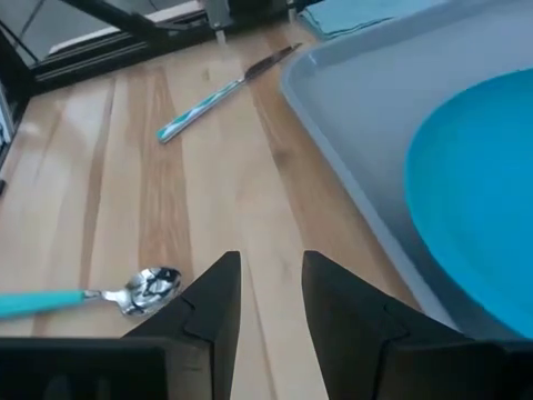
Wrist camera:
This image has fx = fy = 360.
Query: Of the tray at pixel <370, 82> and the spoon at pixel <152, 287>, which would the gripper's fingertips have to travel a shorter distance to reach?
Result: spoon
Query: How does the spoon at pixel <152, 287> compare with the knife at pixel <174, 127> in distance from the camera? Answer closer or farther.
Result: closer
Query: are my fingertips left of the knife at pixel <174, 127>? True or false?
Result: False
Query: If the knife at pixel <174, 127> were slid to the spoon at pixel <152, 287>, which way would it move in the image, down or up?
Result: down
